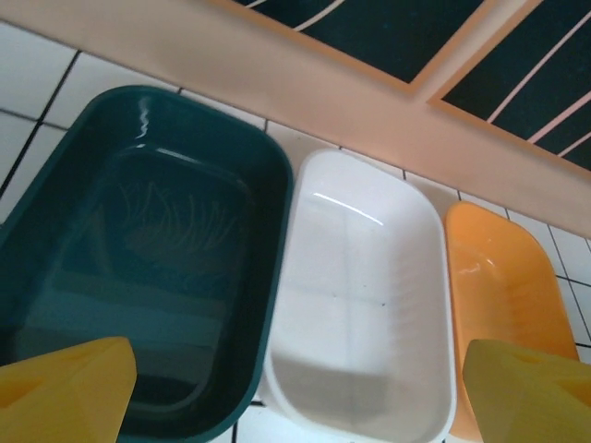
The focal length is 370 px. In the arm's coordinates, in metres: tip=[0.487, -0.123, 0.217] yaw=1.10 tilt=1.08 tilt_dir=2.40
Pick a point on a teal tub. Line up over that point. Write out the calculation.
Teal tub: pixel (148, 240)
Going straight down, the gripper lands at: (166, 413)
Gap right in the picture ≈ -0.037 m
Gap up in the picture ≈ 0.125 m
Picture right, in the arm's axes = (cos(yaw), sin(yaw)) = (cos(1.10), sin(1.10)) = (0.454, 0.891)
Picture up, in the arm's axes = (-sin(yaw), cos(yaw)) = (-0.891, 0.454)
Move = gap right * picture right + gap up * picture up = -0.037 * (0.454, 0.891) + 0.125 * (-0.891, 0.454) = (-0.128, 0.024) m
Goal = tip + move = (0.487, -0.123) + (-0.128, 0.024) = (0.359, -0.099) m
Distance to move = sqrt((-0.128)^2 + 0.024^2) = 0.130 m
Lined up before moving (within 0.02 m)? 0.130 >= 0.02, so no
